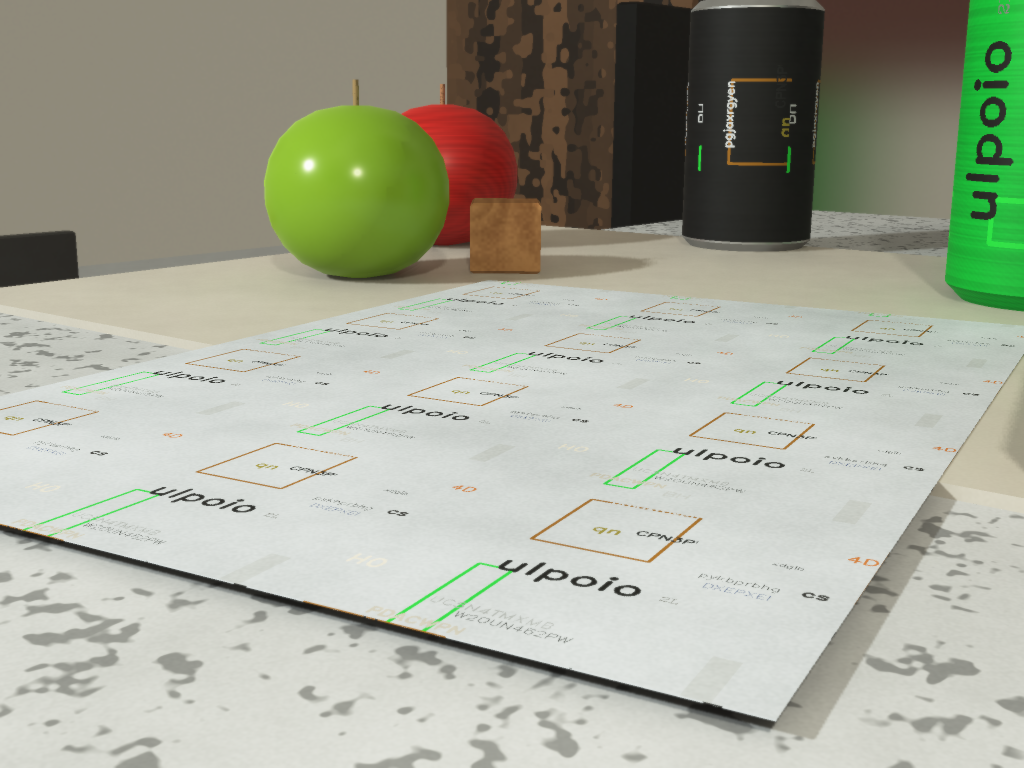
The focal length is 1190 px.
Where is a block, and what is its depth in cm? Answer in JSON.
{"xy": [505, 236], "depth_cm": 50.6}
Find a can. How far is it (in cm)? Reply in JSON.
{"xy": [752, 124], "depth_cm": 58.0}
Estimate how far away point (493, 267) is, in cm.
50.9
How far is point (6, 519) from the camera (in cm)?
20.3
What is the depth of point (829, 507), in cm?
21.2
